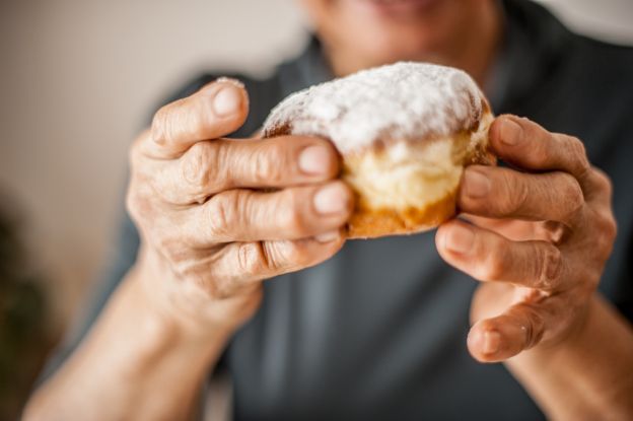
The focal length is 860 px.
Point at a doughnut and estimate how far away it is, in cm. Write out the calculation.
Pixel: (396, 141)
Opposite edges: (272, 111), (493, 163)
Span in pixels = √((493 − 272)² + (163 − 111)²) = 227 px
Physical span ≈ 8.3 cm
Distance from the camera = focal length × physical span ÷ span in pixels = 860 × 8.3 ÷ 227 = 31.4 cm
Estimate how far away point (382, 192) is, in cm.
31.4
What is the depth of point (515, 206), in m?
0.302
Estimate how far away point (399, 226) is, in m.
0.318
